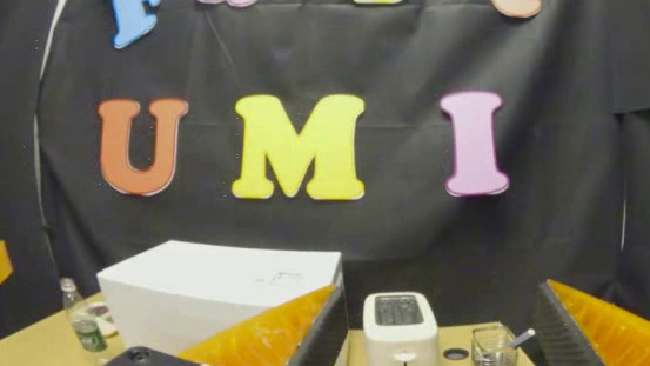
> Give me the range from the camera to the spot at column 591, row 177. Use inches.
roughly 33.7 in
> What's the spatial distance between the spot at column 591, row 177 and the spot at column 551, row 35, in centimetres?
roughly 48.9 cm
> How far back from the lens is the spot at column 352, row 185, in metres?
roughly 1.002 m
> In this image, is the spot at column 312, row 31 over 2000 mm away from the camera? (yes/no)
no
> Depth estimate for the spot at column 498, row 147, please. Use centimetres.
roughly 91.6 cm
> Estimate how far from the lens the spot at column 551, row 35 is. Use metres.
roughly 0.861 m
